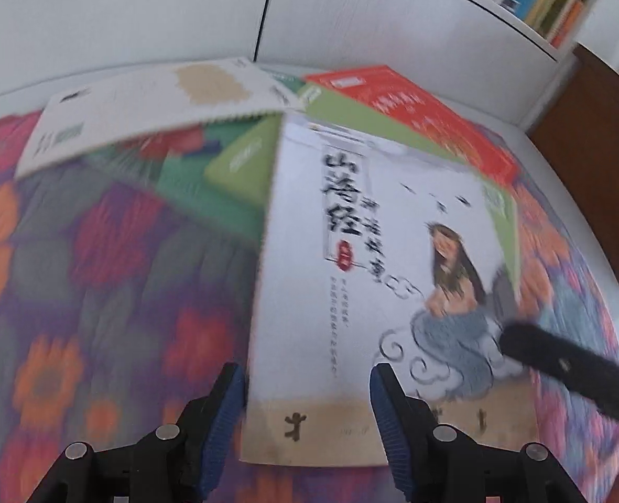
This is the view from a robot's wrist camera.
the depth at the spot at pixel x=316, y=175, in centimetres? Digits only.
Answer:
19.6
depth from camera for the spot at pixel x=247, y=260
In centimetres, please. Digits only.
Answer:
16.8
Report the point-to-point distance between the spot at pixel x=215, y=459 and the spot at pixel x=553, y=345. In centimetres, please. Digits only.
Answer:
14.7
